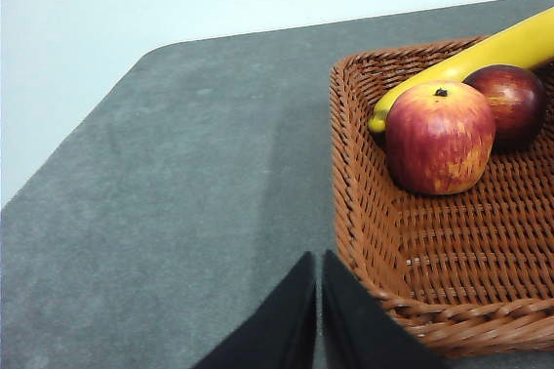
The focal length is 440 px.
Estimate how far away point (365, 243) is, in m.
0.21
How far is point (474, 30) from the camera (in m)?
0.59
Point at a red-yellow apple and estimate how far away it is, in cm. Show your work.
Location: (441, 128)
Opposite edges: (440, 81), (440, 194)
Size in the image = 194 - 81 = 113 px
Real size: about 7.4 cm
Distance = focal length * real size / size in the image = 440 * 7.4 / 113 = 28.8 cm
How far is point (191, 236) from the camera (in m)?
0.31
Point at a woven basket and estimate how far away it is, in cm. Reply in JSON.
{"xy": [510, 264], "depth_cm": 24.9}
